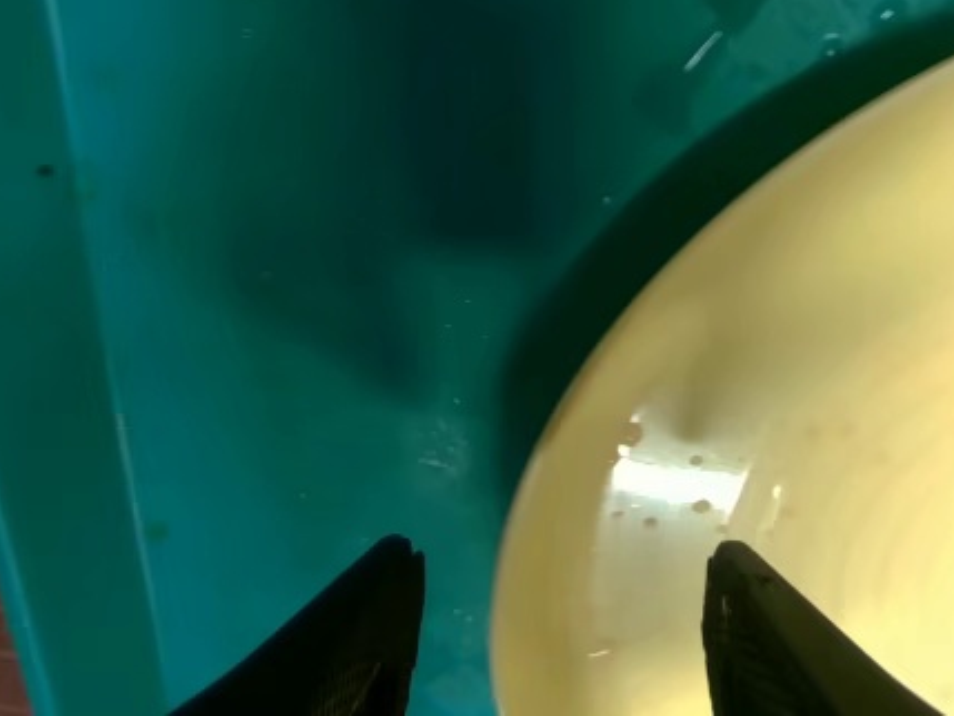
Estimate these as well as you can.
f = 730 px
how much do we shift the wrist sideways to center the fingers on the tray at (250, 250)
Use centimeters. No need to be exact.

5 cm left

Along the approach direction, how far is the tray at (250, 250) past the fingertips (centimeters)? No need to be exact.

3 cm

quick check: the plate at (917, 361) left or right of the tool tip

Right

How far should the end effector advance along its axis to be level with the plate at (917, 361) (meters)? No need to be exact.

0.02 m

